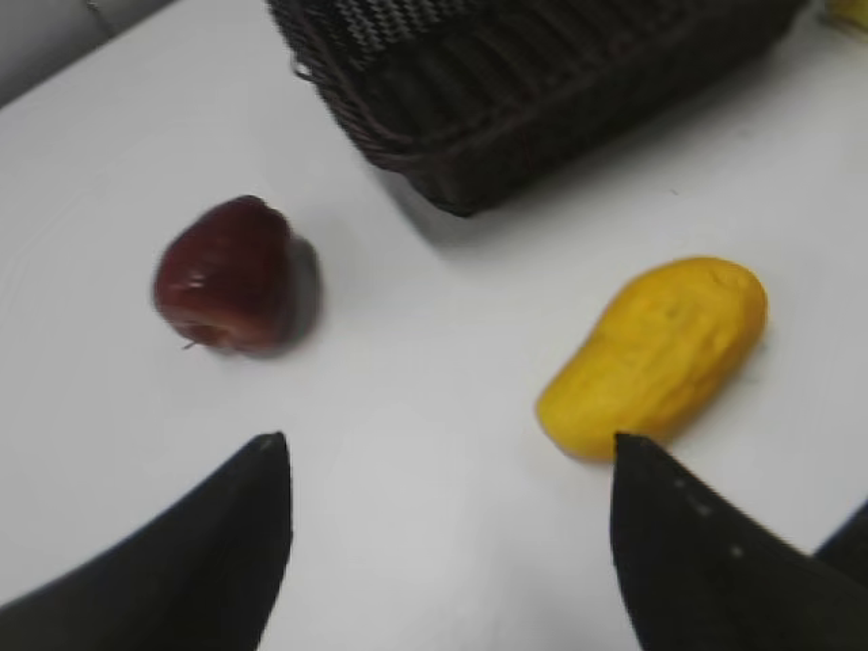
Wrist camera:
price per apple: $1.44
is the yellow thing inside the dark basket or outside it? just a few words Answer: outside it, on the table
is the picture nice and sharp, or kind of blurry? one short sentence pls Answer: it's kind of blurry, with soft edges on most things.
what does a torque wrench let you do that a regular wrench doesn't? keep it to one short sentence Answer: it lets you tighten a bolt to a specific torque.
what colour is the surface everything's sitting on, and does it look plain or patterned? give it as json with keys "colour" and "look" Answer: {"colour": "white", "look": "plain"}
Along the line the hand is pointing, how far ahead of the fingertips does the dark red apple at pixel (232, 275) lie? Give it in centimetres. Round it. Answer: 21 cm
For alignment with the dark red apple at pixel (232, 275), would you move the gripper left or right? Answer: Left
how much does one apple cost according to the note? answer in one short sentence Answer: one apple costs $1.44.
